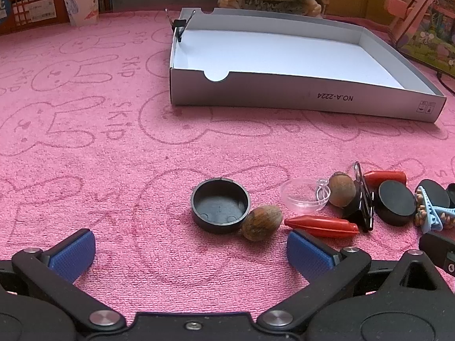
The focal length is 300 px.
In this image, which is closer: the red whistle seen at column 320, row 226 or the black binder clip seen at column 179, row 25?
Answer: Closer: the red whistle
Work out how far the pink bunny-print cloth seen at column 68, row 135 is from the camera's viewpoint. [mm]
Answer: 226 mm or so.
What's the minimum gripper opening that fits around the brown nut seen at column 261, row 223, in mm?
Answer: Probably around 24 mm.
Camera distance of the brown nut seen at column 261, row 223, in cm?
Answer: Looks like 15.0 cm.
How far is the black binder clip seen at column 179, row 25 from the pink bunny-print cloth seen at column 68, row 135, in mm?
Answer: Somewhere around 193 mm.
